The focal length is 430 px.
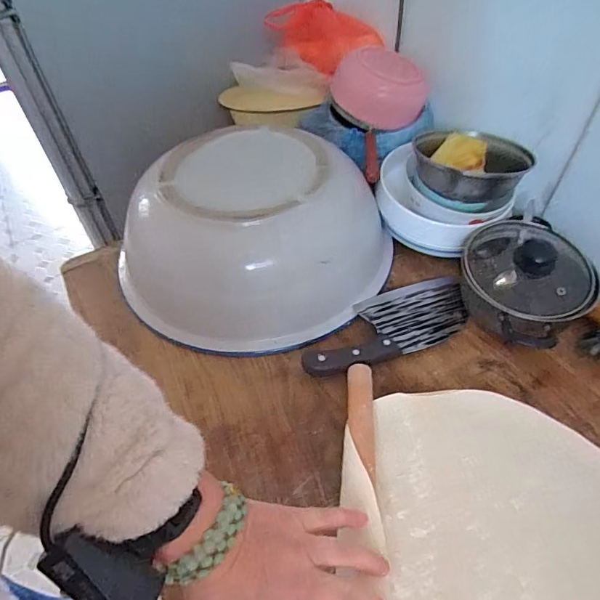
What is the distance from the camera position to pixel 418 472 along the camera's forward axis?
0.419 m

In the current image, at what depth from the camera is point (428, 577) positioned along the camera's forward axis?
0.365m

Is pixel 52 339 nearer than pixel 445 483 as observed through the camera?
Yes

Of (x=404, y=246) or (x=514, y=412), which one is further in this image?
(x=404, y=246)

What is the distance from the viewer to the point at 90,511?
0.818ft

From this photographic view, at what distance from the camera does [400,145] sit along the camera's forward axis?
0.647 metres

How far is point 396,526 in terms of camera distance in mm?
391

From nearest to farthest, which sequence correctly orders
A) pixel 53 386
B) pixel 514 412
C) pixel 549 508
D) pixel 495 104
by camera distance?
pixel 53 386
pixel 549 508
pixel 514 412
pixel 495 104

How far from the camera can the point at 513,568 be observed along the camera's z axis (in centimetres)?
36.3

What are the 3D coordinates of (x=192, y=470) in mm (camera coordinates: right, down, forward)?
(-71, 113, 287)

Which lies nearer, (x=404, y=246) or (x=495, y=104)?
(x=404, y=246)

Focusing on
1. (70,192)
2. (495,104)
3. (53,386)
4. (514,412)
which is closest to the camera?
(53,386)

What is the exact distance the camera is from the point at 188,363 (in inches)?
20.58

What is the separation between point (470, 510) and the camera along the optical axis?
1.294 feet

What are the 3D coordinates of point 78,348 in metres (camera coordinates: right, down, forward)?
(-0.134, 0.029, 0.261)

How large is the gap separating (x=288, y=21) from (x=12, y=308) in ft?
2.401

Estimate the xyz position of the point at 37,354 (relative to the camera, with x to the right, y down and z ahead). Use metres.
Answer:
(-0.145, 0.030, 0.239)

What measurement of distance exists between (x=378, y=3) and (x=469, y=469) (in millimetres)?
1213

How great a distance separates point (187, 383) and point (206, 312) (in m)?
0.086

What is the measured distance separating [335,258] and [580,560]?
357 millimetres

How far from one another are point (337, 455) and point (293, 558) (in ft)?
0.416

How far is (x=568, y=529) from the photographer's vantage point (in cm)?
37.4

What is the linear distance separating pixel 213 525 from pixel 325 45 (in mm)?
736
